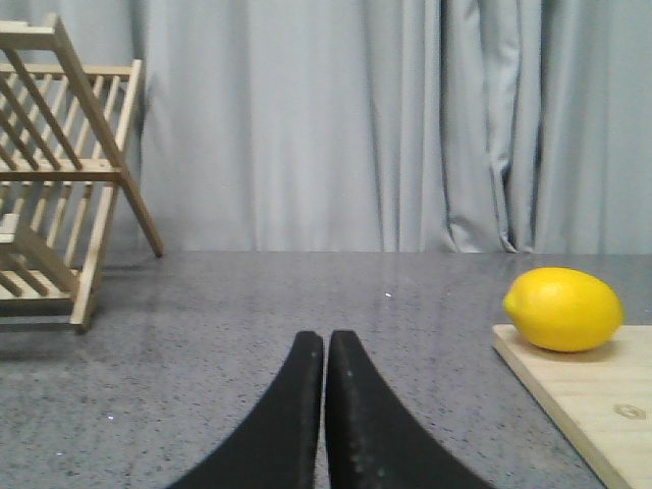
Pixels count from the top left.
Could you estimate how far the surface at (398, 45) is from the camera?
72.7 centimeters, roughly.
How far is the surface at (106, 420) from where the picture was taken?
Roughly 34.0 centimeters from the viewpoint.
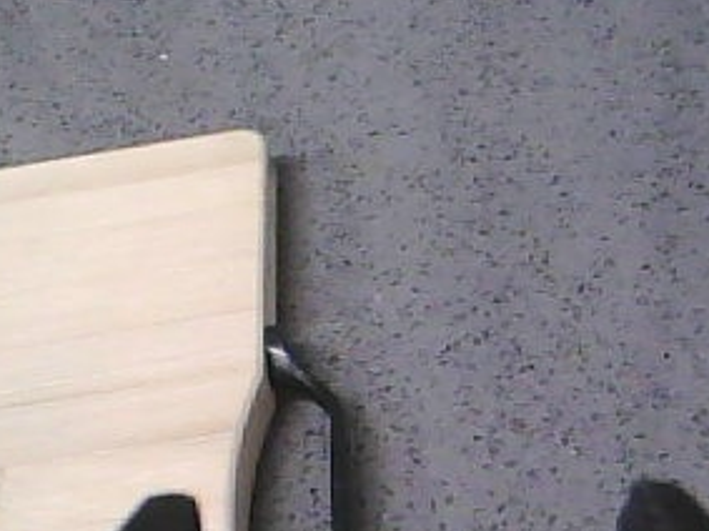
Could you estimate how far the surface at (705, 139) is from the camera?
38.3 centimeters, roughly.
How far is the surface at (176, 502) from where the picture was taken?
Roughly 11.2 centimeters from the viewpoint.
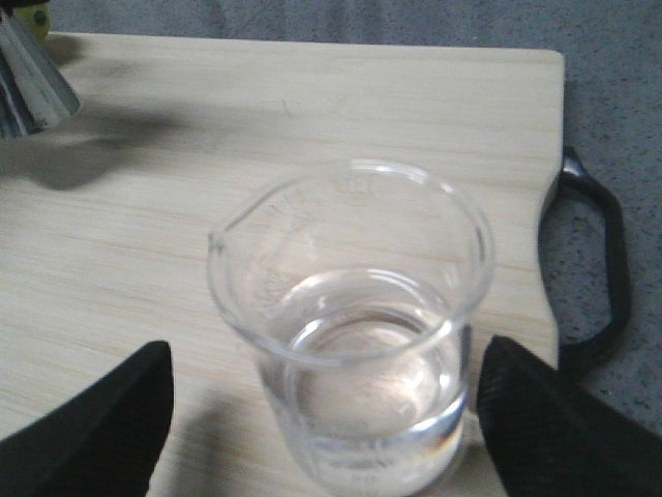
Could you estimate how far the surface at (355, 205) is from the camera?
11.0 centimeters, roughly.
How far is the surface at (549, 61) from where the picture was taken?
Roughly 25.5 centimeters from the viewpoint.
